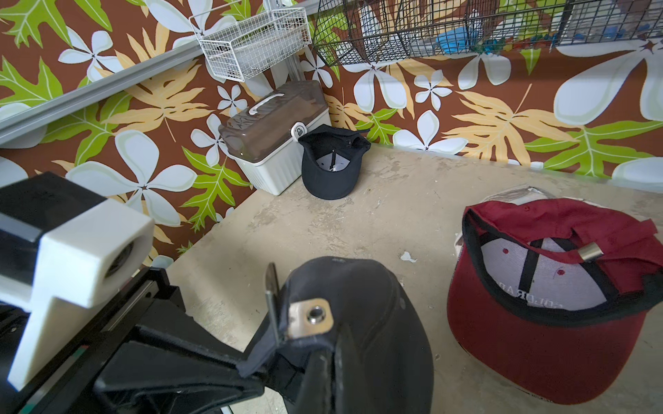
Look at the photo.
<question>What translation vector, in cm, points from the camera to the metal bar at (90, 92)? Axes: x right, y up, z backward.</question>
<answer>(-50.0, 22.2, -48.5)</answer>
